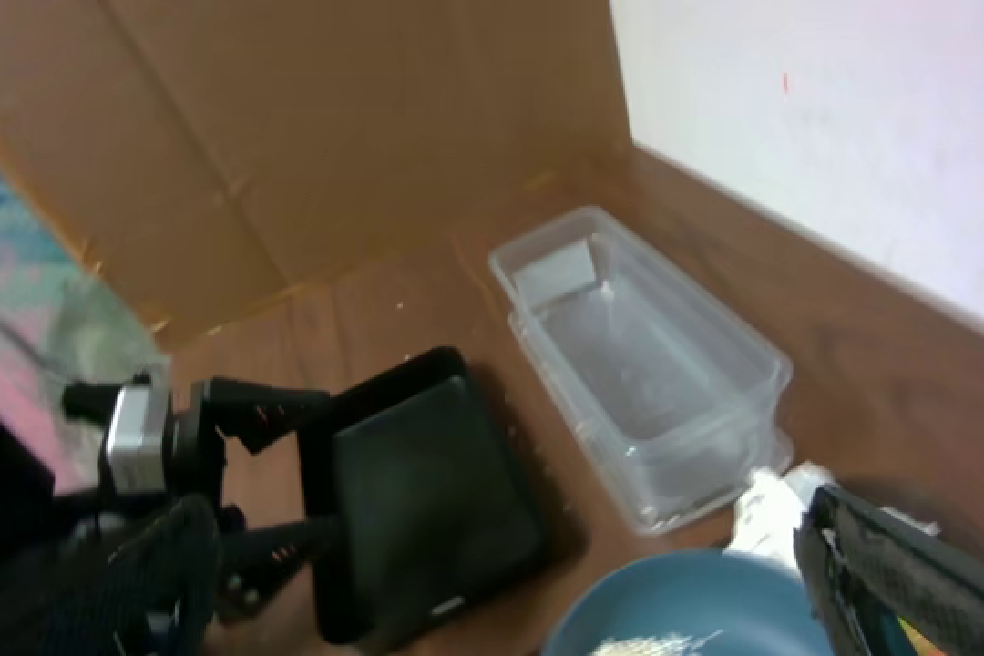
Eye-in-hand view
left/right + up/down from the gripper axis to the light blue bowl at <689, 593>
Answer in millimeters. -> 122 right, 246 down
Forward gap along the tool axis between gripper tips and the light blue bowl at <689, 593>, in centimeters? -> 20.5
